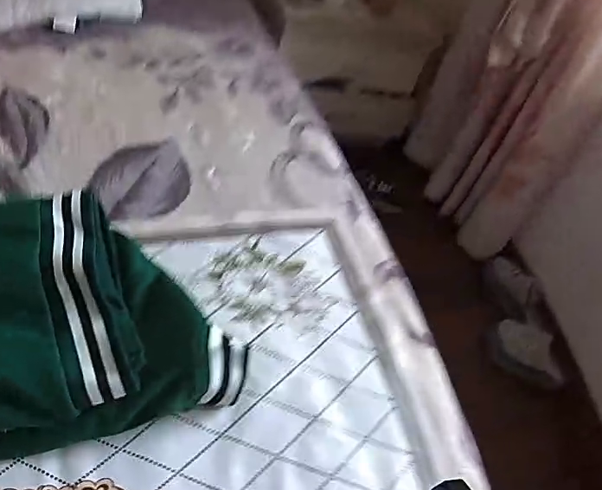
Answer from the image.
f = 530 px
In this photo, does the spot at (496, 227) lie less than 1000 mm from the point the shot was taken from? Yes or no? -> no
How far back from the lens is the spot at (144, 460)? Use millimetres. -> 439 mm
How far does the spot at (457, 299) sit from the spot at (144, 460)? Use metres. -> 1.045 m
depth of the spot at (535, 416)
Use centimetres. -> 114.1 cm
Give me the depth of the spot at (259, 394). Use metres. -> 0.521 m
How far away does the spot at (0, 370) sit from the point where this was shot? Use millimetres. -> 391 mm
